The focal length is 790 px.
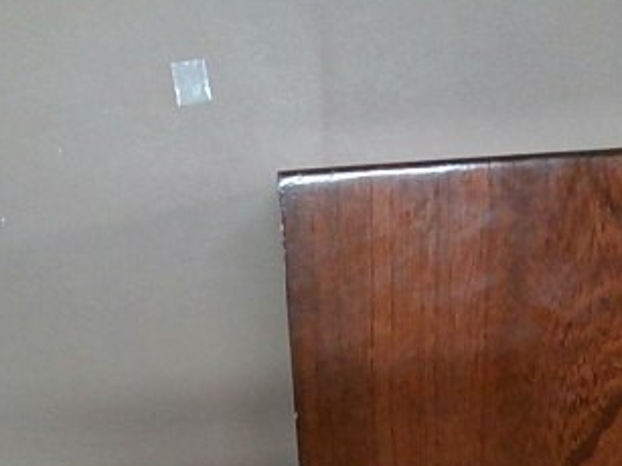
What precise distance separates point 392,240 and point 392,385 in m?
0.068

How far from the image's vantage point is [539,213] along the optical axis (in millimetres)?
365

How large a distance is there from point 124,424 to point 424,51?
0.347 m

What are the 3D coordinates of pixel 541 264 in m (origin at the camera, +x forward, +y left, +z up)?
(0.365, -0.107, -0.015)

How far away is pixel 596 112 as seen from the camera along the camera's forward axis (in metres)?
0.578

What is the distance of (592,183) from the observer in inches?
14.40

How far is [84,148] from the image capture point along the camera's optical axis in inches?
22.22

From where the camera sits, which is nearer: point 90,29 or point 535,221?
point 535,221

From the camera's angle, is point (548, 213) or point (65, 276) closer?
point (548, 213)

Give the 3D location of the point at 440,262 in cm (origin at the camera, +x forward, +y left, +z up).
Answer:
(36.3, -5.9, -1.4)

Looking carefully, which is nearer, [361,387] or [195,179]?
[361,387]

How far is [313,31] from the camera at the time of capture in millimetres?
569

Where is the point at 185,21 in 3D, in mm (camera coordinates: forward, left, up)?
(565, 89, 148)

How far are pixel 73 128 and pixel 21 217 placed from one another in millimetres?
75

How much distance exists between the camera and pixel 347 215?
0.361 metres

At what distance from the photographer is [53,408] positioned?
56.8cm

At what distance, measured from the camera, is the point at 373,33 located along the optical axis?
0.570 m

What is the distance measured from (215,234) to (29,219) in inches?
5.31

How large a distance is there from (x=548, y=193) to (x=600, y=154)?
0.030 meters

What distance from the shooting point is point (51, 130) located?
0.563 meters

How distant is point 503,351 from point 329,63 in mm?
279
